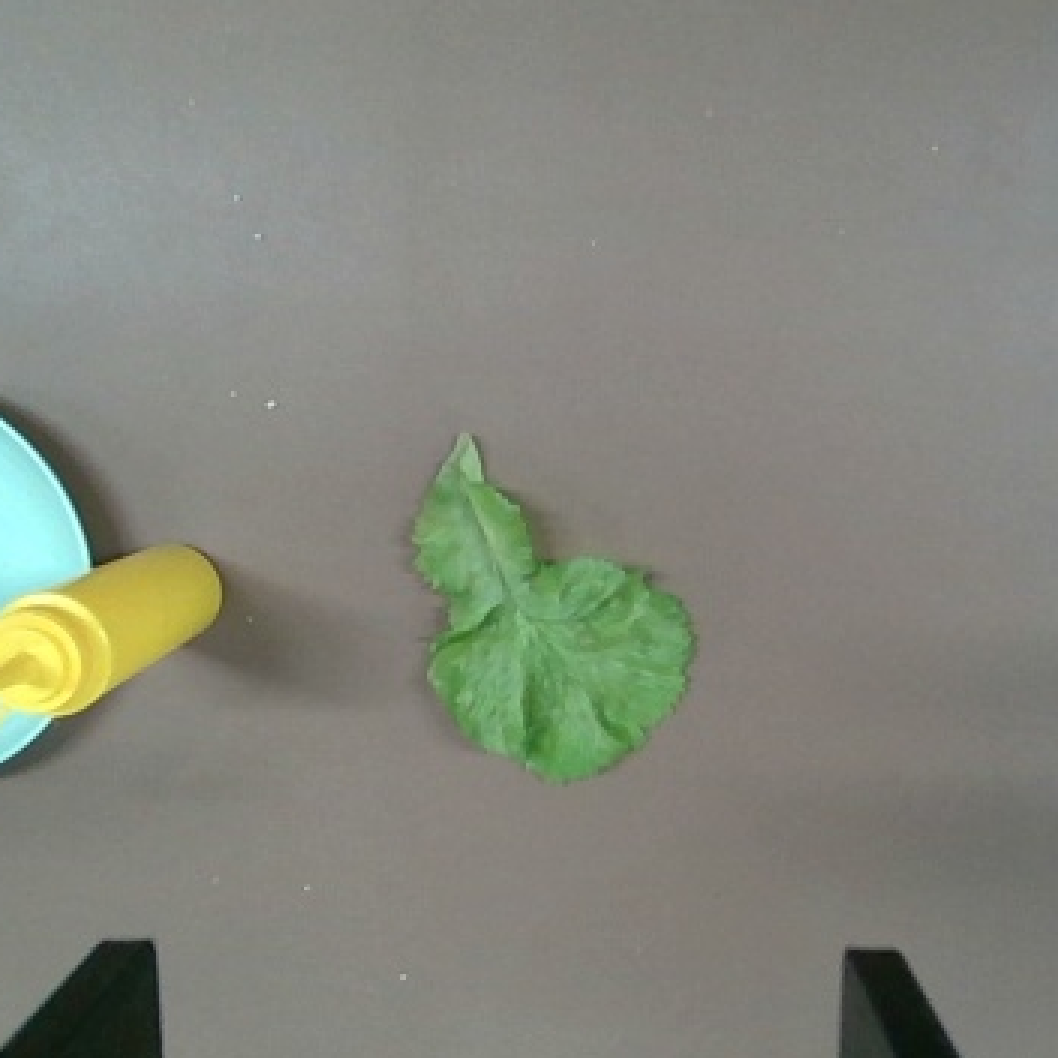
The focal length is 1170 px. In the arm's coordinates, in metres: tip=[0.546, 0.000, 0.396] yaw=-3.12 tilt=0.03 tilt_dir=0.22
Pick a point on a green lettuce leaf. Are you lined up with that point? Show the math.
Green lettuce leaf: pixel (563, 659)
Where the gripper would land: (581, 579)
Offset right in the image ~ -0.010 m
Offset up in the image ~ -0.040 m
Image right, in the arm's axes = (cos(yaw), sin(yaw)) = (cos(-3.12), sin(-3.12)) = (-1.000, -0.022)
Image up, in the arm's axes = (-sin(yaw), cos(yaw)) = (0.022, -1.000)
Move = offset right * image right + offset up * image up = -0.010 * (-1.000, -0.022) + (-0.040) * (0.022, -1.000) = (0.009, 0.040) m
Target = tip + move = (0.546, 0.000) + (0.009, 0.040) = (0.555, 0.040) m
Distance to move = sqrt(0.009**2 + 0.040**2) = 0.041 m
Lined up (within 0.02 m)? 0.041 >= 0.02, so no
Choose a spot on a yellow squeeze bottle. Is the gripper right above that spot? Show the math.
Yellow squeeze bottle: pixel (55, 650)
Where the gripper would land: (581, 579)
Offset right in the image ~ -0.185 m
Offset up in the image ~ -0.004 m
Image right, in the arm's axes = (cos(yaw), sin(yaw)) = (cos(-3.12), sin(-3.12)) = (-1.000, -0.022)
Image up, in the arm's axes = (-sin(yaw), cos(yaw)) = (0.022, -1.000)
Move = offset right * image right + offset up * image up = -0.185 * (-1.000, -0.022) + (-0.004) * (0.022, -1.000) = (0.185, 0.008) m
Target = tip + move = (0.546, 0.000) + (0.185, 0.008) = (0.731, 0.008) m
Distance to move = sqrt(0.185**2 + 0.008**2) = 0.185 m
Lined up (within 0.02 m)? 0.185 >= 0.02, so no
